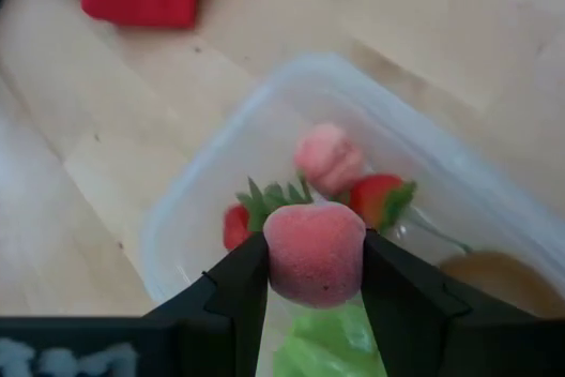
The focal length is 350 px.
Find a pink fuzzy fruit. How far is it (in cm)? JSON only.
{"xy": [314, 232], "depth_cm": 9.4}
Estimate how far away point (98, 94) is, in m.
0.262
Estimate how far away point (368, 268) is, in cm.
9.3
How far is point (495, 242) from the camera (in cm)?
14.1
